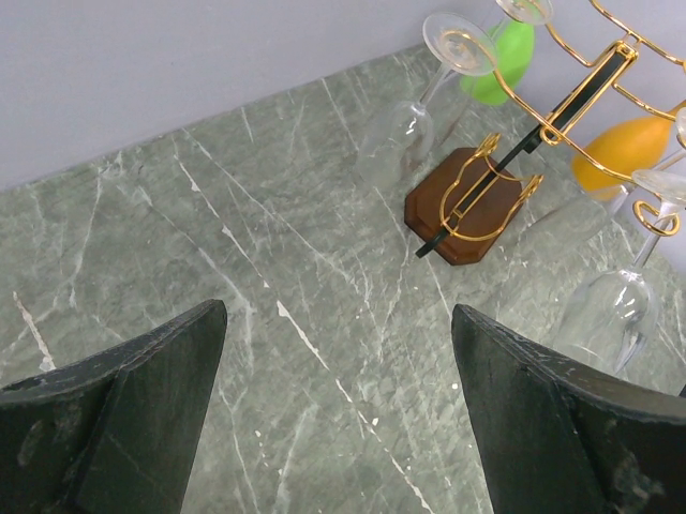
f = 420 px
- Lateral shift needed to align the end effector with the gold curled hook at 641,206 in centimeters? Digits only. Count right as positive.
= 23.6
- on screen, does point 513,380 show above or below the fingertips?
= below
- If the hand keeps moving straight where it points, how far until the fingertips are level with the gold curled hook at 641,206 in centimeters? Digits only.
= 16.8
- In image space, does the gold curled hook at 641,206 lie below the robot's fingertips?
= no
